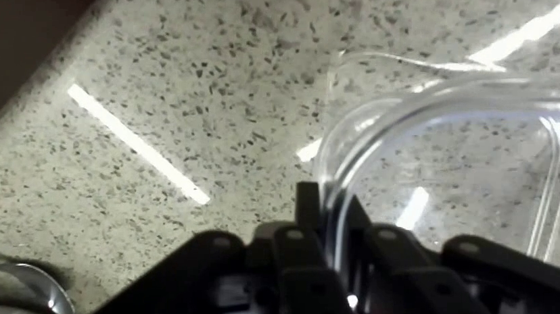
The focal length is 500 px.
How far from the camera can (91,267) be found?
1.084 ft

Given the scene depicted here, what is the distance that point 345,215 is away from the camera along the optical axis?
0.496 ft

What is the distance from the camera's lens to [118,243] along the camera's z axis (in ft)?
1.011

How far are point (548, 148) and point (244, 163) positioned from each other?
5.20 inches

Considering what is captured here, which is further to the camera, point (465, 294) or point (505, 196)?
point (505, 196)

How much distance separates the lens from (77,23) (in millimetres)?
218

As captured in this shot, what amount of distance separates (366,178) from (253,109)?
0.064 m

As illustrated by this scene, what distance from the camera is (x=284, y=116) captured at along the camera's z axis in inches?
8.86

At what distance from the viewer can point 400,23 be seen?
191mm

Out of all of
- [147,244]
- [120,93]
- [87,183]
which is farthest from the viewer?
[147,244]

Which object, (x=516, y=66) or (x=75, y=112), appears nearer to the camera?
(x=516, y=66)

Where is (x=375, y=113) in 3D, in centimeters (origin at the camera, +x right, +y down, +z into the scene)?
(3.9, -1.8, 20.9)

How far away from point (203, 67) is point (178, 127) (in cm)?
3.8

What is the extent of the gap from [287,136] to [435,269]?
131 millimetres

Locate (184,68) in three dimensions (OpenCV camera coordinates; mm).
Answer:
(-42, -39, 217)

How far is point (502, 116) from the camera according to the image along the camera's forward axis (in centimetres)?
20.9

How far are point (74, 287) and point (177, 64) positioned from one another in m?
0.221

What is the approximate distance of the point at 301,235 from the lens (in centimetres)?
12.9

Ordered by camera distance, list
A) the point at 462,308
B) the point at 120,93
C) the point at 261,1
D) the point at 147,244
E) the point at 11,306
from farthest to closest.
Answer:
the point at 11,306
the point at 147,244
the point at 120,93
the point at 261,1
the point at 462,308

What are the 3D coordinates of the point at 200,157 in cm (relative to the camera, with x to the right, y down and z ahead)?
(-4.0, 0.0, 24.9)

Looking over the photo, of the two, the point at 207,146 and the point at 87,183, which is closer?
the point at 207,146

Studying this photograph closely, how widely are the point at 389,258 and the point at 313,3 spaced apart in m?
0.109

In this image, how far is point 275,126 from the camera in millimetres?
229
